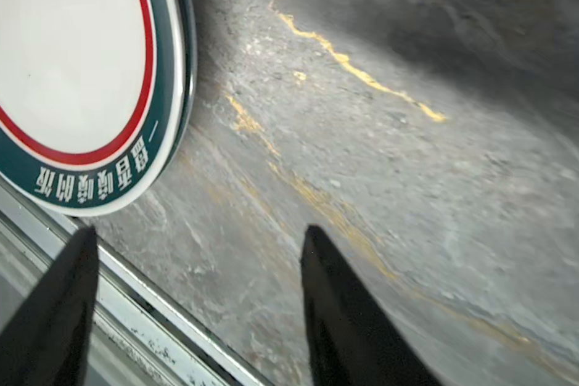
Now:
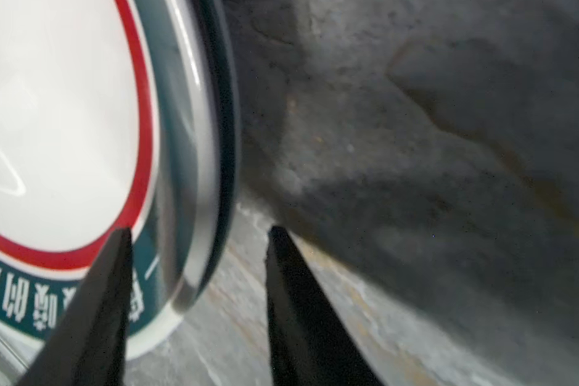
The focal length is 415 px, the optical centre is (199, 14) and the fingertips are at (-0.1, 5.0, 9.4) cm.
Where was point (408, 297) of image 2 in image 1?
[294, 138]
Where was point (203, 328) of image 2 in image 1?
[186, 199]
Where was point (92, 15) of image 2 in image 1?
out of view
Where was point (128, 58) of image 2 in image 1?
[139, 10]
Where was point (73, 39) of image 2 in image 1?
[109, 4]
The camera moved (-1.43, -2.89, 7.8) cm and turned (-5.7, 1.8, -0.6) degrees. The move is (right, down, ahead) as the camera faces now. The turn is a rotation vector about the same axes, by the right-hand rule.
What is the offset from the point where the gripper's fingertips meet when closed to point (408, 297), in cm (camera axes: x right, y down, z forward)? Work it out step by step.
Match in image 1: (294, 138)
Lens distortion: small
Without the rotation = (294, 138) rotated by (5.7, -1.8, 0.6) degrees = (277, 94)
Disparity in y = 94 - 297 = -203 px
Pixels from centre = 94 - 14 = 80 px
Depth = (focal length * move down - pixels from centre * move ahead) / disparity = (415 * (-2.89) - 80 * 7.8) / (-203) = (-1199.35 - 624) / (-203) = -1823.35 / (-203) = 9.0 cm
Right of the camera: about 4.5 cm
Down from the camera: about 5.7 cm
From the fingertips = (right, down, depth) - fingertips = (4.5, 5.7, 9.0) - (-0.1, 5.0, 9.4) = (4.6, 0.7, -0.4) cm
Between the fingers? maybe
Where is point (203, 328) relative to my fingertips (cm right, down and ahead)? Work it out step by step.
Match in image 1: (186, 199)
Lens distortion: small
Without the rotation = (186, 199) rotated by (5.7, -1.8, 0.6) degrees = (172, 151)
Disparity in y = 151 - 328 = -177 px
Pixels from centre = 151 - 14 = 137 px
Depth = (focal length * move down - pixels from centre * move ahead) / disparity = (415 * (-2.89) - 137 * 7.8) / (-177) = (-1199.35 - 1068.6) / (-177) = -2267.95 / (-177) = 12.8 cm
Right of the camera: about 0.1 cm
Down from the camera: about 9.1 cm
From the fingertips = (right, down, depth) - fingertips = (0.1, 9.1, 12.8) - (-0.1, 5.0, 9.4) = (0.2, 4.1, 3.4) cm
Between the fingers? no
